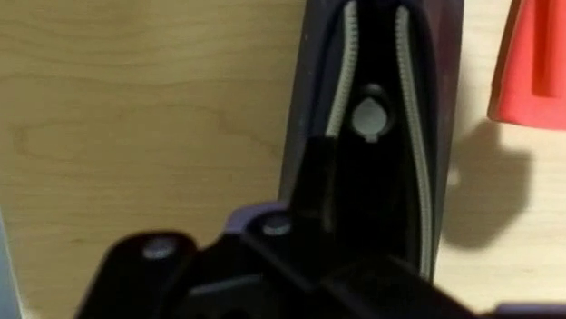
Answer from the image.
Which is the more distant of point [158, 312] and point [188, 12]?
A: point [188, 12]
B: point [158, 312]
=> A
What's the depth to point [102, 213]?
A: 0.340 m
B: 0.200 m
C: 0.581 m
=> A
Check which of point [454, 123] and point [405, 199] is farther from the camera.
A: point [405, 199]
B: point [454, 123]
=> B
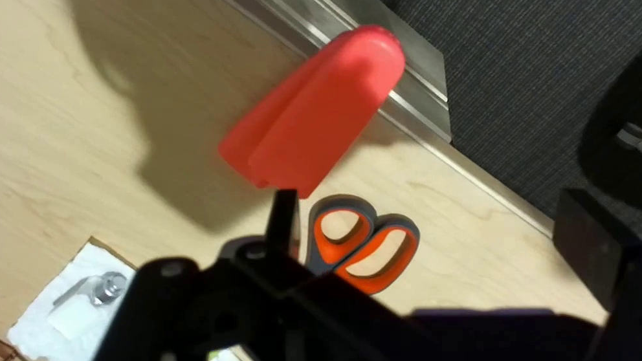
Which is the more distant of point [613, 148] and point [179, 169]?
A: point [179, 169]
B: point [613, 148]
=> B
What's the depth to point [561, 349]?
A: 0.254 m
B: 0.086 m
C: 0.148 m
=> B
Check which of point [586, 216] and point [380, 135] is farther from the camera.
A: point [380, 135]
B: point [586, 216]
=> A
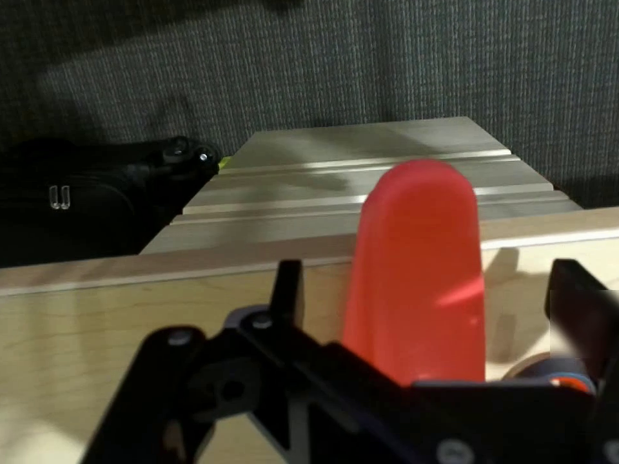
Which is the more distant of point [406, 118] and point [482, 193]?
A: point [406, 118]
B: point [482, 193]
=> A
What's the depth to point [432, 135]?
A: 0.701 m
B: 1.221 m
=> A
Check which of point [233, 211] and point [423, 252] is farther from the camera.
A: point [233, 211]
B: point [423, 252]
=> A
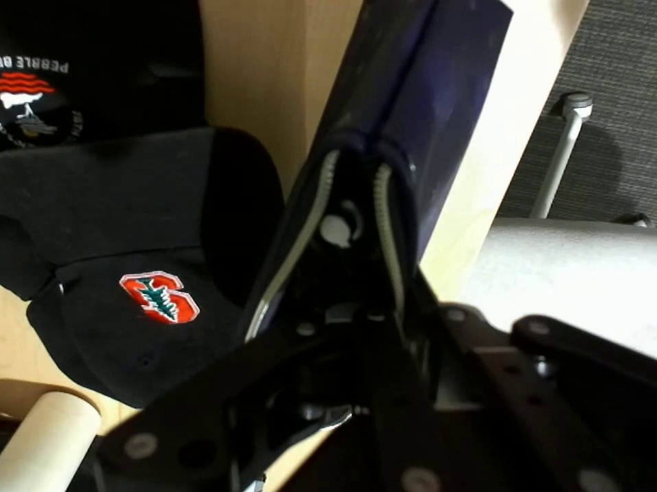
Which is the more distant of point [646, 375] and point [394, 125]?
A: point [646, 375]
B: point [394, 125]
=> B
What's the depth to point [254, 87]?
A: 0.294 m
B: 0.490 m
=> A
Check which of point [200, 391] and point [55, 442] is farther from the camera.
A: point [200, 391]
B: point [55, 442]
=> B
